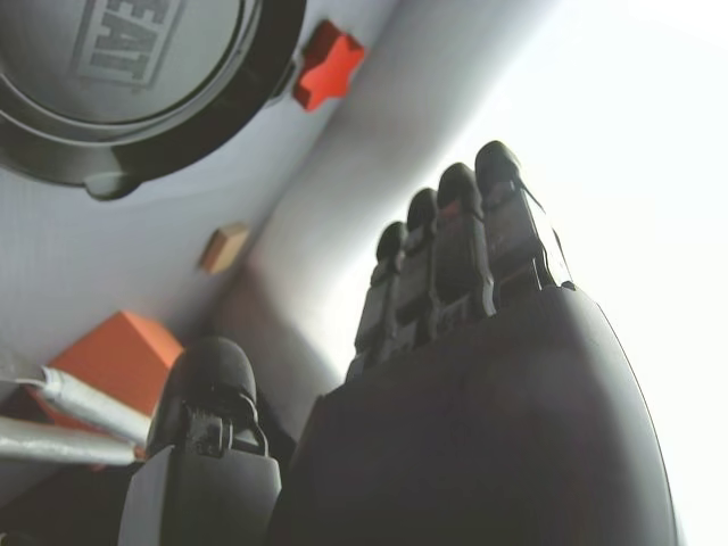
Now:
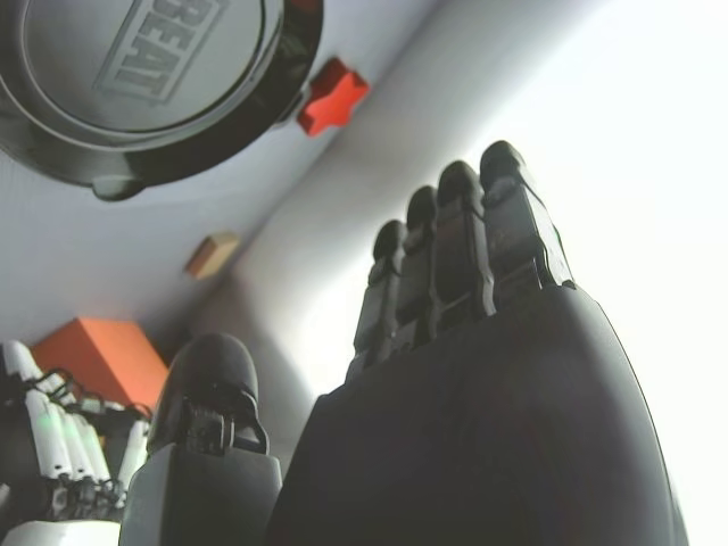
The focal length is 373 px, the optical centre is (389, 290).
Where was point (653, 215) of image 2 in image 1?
[690, 158]
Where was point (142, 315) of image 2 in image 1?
[164, 313]
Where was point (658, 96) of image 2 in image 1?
[689, 22]
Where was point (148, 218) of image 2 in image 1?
[152, 215]
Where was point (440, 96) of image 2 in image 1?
[444, 50]
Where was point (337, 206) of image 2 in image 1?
[345, 184]
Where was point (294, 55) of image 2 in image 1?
[280, 18]
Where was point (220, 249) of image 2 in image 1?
[231, 241]
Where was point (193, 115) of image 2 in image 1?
[181, 98]
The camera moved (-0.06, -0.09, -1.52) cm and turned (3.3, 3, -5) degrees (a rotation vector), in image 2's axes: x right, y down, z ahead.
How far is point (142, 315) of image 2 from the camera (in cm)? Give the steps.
Same point in image 1: (164, 313)
Lens distortion: small
Without the rotation = (164, 313) rotated by (-3.3, -3, 5) degrees = (133, 314)
Disparity in x = 133 - 142 = -9 px, too small to triangulate
Depth by eye ~ 43.3 cm
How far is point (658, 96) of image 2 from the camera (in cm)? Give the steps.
Same point in image 1: (689, 22)
Lens distortion: too large to triangulate
Depth by eye ~ 27.7 cm
